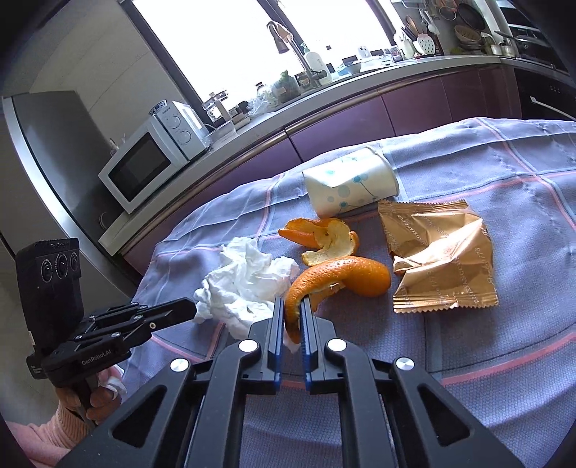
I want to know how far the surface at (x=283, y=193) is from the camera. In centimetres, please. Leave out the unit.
30.0
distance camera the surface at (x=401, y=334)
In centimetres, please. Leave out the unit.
11.1
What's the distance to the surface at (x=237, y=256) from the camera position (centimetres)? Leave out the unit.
17.8
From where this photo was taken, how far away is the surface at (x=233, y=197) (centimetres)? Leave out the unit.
37.1
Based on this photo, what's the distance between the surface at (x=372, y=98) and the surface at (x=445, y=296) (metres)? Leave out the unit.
0.698
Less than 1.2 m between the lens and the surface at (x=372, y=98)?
Yes.
